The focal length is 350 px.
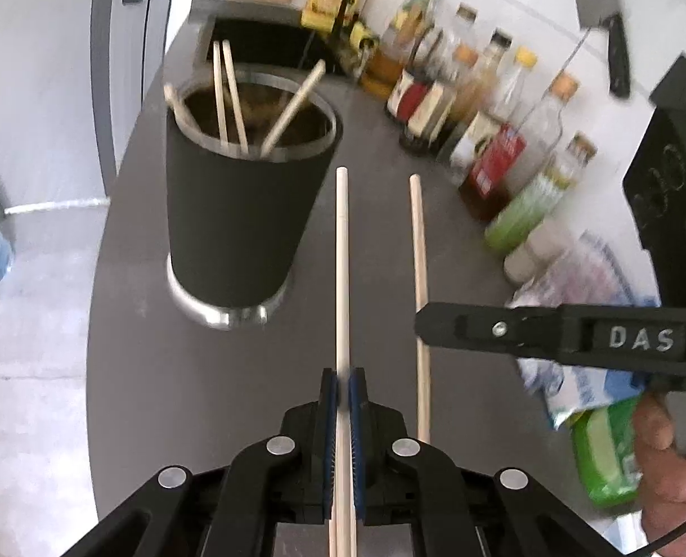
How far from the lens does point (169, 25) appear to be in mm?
769

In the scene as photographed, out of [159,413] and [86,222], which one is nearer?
[159,413]

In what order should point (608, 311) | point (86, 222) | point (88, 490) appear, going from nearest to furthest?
point (608, 311)
point (88, 490)
point (86, 222)

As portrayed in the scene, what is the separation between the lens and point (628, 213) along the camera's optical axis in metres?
0.31

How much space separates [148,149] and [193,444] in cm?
34.2

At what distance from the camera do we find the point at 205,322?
0.27 m

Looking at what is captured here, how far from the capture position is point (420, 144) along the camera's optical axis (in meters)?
0.52

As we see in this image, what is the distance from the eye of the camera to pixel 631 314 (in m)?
0.07

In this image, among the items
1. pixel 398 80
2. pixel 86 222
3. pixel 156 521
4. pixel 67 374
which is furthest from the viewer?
pixel 86 222

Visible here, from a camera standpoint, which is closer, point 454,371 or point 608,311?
point 608,311

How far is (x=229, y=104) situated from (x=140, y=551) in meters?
0.24

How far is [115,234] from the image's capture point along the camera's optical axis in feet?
0.93

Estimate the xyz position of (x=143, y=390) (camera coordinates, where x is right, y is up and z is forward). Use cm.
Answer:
(-15.1, -8.2, 22.1)

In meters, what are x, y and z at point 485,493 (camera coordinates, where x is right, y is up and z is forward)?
(0.034, -0.051, 0.066)

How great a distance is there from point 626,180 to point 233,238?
0.776ft

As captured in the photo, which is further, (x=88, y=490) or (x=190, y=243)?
(x=88, y=490)

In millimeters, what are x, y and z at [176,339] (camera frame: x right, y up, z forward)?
(-134, -48, 253)

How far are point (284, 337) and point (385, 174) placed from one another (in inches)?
11.59

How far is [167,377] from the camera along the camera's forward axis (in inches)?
9.21

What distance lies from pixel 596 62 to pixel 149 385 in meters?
0.62

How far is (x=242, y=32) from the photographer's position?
0.80 metres

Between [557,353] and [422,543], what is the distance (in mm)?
71

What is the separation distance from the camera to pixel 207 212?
184 millimetres
